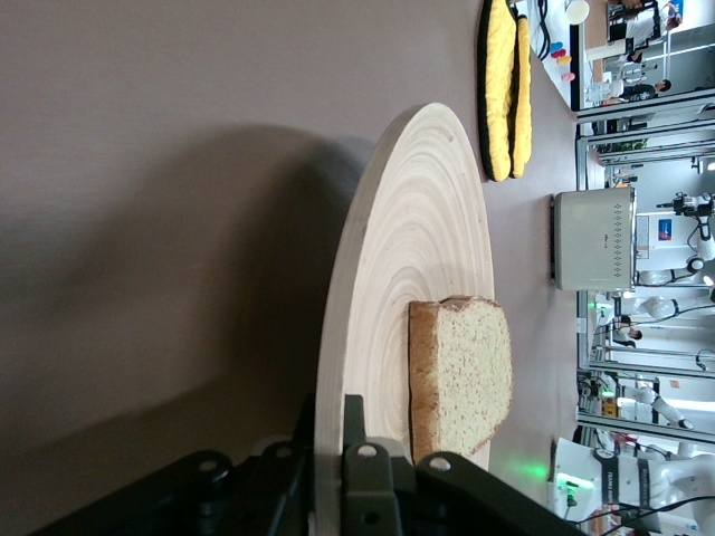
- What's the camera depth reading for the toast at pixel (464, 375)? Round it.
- 28 cm
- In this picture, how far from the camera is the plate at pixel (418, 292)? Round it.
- 26 cm
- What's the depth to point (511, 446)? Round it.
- 70 cm
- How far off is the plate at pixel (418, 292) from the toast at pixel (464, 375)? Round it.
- 7 cm
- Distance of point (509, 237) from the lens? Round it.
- 67 cm
